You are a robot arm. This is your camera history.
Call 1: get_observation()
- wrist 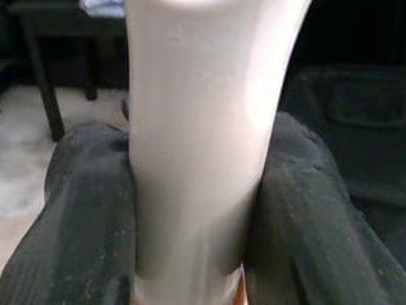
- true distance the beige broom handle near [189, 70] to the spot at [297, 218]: 0.025 metres.
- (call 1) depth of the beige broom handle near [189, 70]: 0.067 metres.
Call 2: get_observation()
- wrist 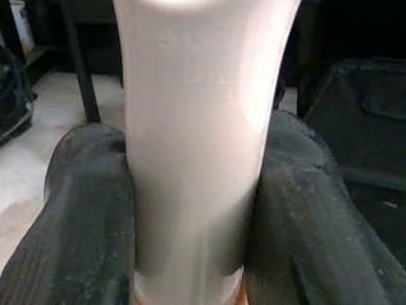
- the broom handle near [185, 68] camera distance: 0.065 metres.
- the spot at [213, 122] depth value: 0.069 metres.
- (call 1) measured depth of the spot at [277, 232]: 0.076 metres.
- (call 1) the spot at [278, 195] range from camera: 0.079 metres.
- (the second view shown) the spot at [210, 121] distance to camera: 0.069 metres.
